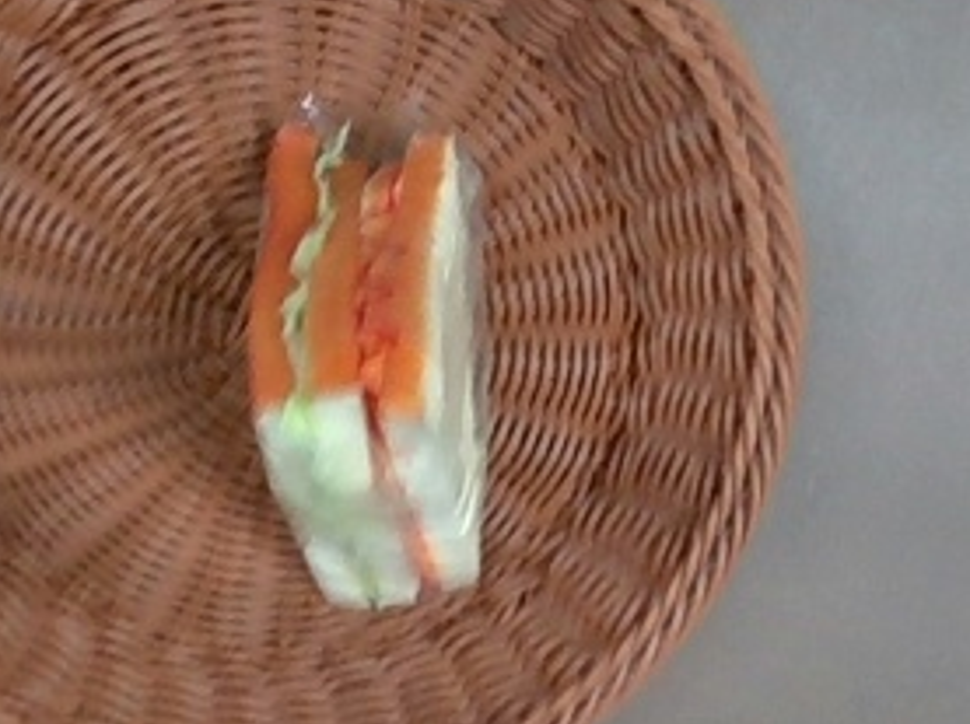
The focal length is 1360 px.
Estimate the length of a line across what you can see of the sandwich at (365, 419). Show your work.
Real span ≈ 13.4 cm
Edge pixels: (365, 155), (365, 606)
Apparent span = 606 - 155 = 451 px
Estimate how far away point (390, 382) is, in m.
0.30
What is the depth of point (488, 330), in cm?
41.0
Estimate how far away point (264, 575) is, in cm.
43.7
